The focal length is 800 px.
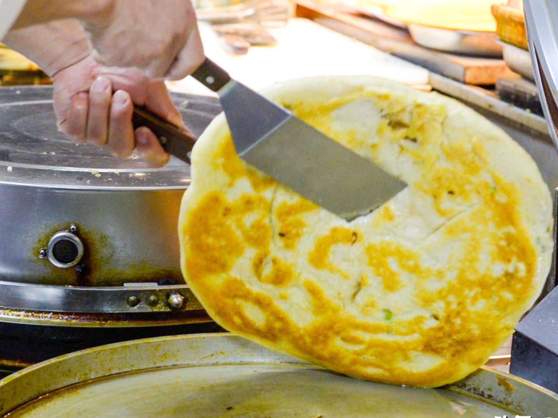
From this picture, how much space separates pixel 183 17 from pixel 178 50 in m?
0.05

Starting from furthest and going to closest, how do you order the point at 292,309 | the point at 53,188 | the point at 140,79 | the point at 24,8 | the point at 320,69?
the point at 320,69, the point at 140,79, the point at 53,188, the point at 292,309, the point at 24,8

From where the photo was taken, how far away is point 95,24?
1131mm

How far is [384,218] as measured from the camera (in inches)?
45.2

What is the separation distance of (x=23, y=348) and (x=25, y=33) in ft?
2.18

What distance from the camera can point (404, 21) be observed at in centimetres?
389

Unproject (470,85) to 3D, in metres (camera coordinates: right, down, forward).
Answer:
(0.76, -0.49, 3.22)

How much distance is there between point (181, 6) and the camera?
1217 millimetres

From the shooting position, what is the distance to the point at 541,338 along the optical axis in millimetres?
1243

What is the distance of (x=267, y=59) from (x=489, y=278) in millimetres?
2961

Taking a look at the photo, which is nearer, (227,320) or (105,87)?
(227,320)

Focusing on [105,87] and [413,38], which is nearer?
[105,87]

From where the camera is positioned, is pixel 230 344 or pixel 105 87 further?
pixel 105 87

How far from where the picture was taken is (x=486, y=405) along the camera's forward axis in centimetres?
122

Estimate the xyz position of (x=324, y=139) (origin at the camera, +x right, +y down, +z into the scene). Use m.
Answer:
(0.06, -0.10, 1.10)

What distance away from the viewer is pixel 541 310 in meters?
1.27

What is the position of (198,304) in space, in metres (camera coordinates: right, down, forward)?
(-0.15, 0.18, 1.50)

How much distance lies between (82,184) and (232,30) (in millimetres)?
3042

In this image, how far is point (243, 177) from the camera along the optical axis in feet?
3.75

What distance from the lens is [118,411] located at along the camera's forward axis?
1.15 meters

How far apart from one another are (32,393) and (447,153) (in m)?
0.69

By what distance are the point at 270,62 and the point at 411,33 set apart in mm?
676

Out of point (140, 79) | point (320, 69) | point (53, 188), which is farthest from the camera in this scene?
point (320, 69)
